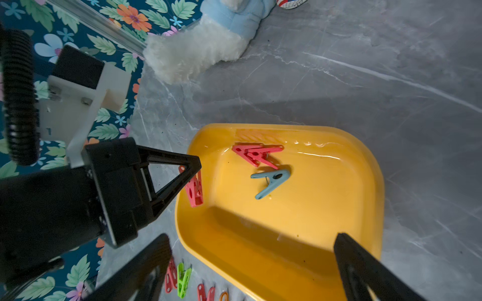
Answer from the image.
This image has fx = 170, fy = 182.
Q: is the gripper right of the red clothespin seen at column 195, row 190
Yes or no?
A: Yes.
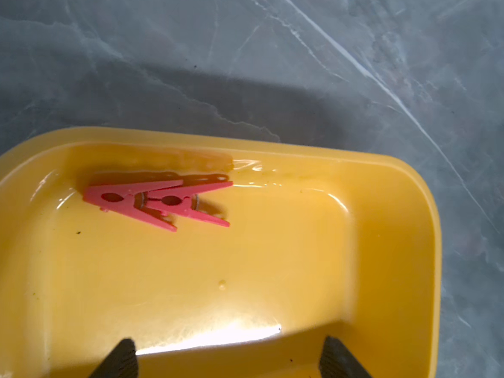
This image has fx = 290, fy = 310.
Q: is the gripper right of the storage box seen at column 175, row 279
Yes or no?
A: Yes.
